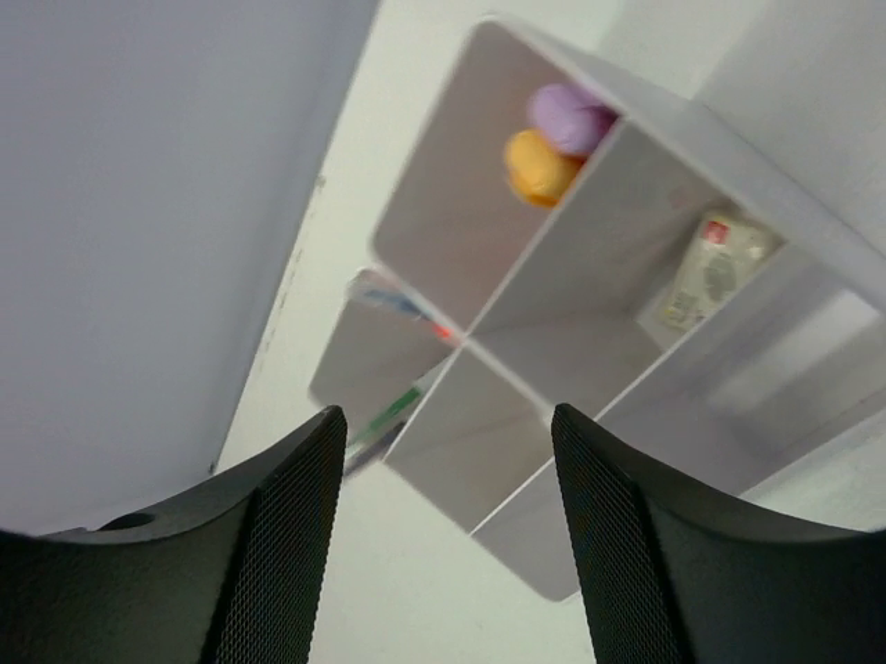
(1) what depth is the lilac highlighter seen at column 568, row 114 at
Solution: 15.6 cm
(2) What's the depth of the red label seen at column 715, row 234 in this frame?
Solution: 22.4 cm
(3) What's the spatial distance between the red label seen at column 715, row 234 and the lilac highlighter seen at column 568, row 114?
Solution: 10.4 cm
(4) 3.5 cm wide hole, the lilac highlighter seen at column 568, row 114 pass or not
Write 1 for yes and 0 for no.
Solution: 1
